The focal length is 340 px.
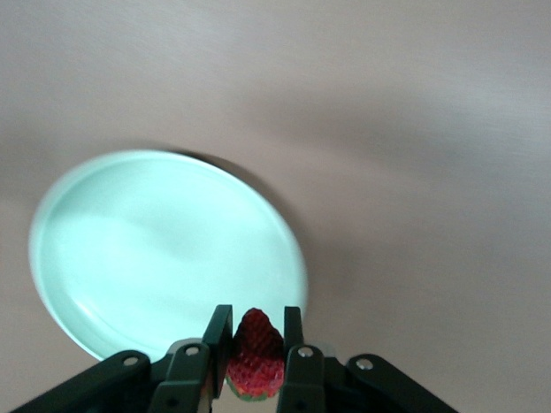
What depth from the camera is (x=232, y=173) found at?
0.247 m

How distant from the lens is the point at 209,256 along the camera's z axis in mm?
266

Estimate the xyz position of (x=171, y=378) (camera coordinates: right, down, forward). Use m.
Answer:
(-0.030, 0.050, 0.099)

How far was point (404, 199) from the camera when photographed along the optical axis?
0.249 metres

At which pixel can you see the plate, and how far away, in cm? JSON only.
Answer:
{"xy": [99, 249], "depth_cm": 26.7}

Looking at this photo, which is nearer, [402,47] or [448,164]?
[402,47]

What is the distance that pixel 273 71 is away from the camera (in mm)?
222

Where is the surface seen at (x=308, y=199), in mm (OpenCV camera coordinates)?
(24, -5, 252)

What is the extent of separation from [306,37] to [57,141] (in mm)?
187

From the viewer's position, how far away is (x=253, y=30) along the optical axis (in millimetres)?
214

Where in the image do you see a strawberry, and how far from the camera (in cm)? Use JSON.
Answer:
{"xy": [256, 355], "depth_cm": 14.0}

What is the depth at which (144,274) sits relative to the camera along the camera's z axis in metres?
0.275

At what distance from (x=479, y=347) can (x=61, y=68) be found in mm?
391

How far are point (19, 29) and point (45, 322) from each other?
0.765 ft

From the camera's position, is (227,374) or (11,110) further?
(11,110)

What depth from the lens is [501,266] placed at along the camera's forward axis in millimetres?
266

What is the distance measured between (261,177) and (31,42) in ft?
0.561

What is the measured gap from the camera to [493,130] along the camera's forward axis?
0.754 ft
